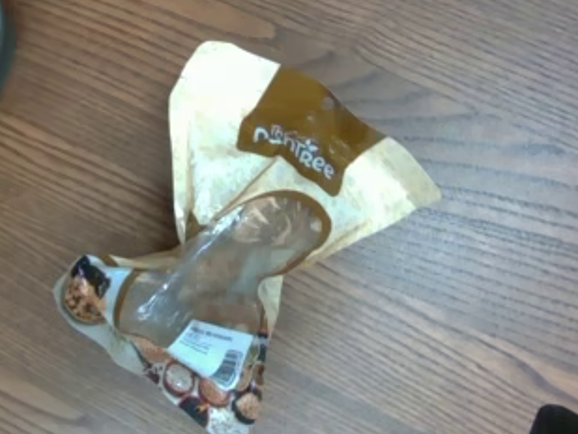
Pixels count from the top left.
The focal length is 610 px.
Based on this photo, what's the distance between pixel column 563, row 10 and the brown snack bag near column 253, row 251? Approximately 23.6 cm
Looking at this photo, what's the depth of pixel column 326, row 416? Approximately 39.1 cm
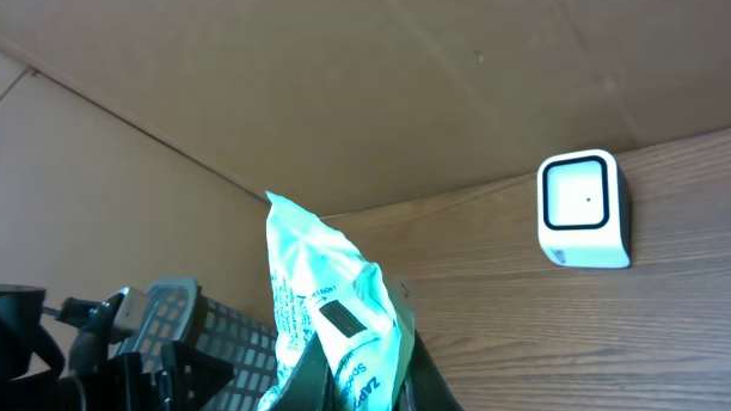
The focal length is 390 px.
Based on this photo, what's the distance between the plain brown wall near column 346, row 77 and the scanner near column 583, row 210? Approximately 34.1 cm
Looking at this photo, what's the depth of the pack near column 327, row 308? Approximately 7.8 cm
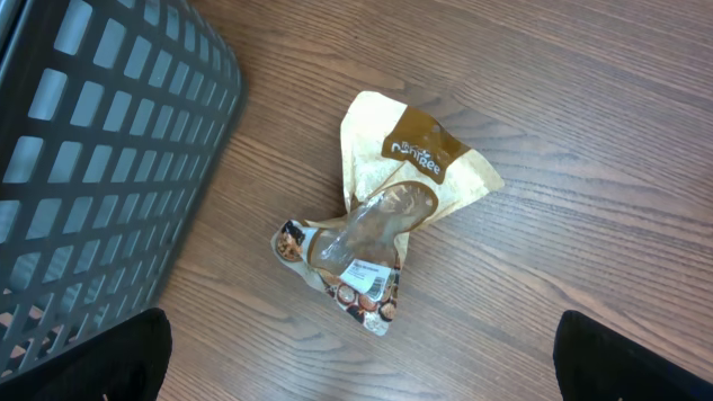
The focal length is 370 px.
Based on this photo, what's the distance between the tan snack pouch near column 385, row 224 and pixel column 673, row 70? Approximately 31.0 cm
Looking at this photo, what's the depth of pixel column 328, row 80? Approximately 39.8 cm
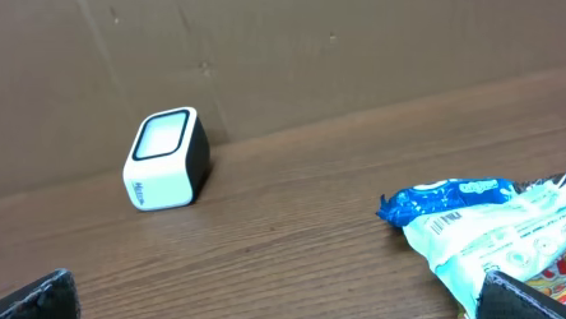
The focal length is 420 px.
Based on this photo, what's the distance between the teal packet near column 507, row 237 and pixel column 328, row 3? Approximately 40.0 cm
Looking at this photo, what's the depth of the teal packet near column 507, row 237? Approximately 25.7 cm
